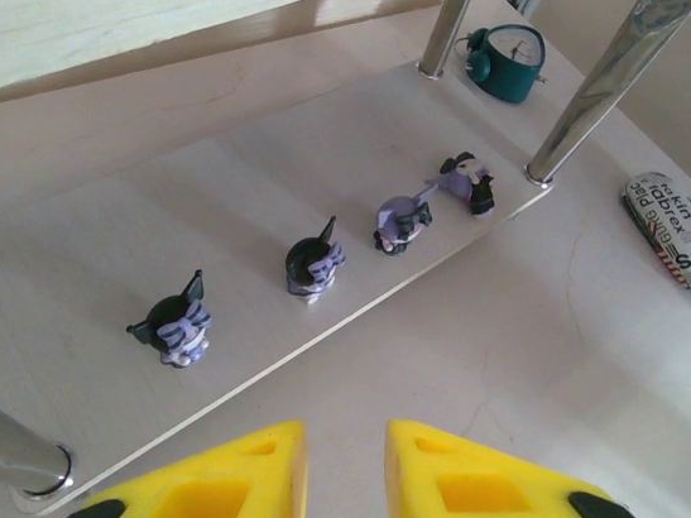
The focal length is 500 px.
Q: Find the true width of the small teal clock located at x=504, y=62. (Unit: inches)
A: approx. 3.6 inches
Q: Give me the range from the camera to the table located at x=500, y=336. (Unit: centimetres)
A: approx. 46.0 centimetres
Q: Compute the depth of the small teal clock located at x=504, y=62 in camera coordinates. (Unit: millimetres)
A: approx. 591 millimetres
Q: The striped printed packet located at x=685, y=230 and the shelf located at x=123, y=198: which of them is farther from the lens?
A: the striped printed packet
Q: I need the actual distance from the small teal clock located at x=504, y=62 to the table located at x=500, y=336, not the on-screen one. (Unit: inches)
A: approx. 13.3 inches
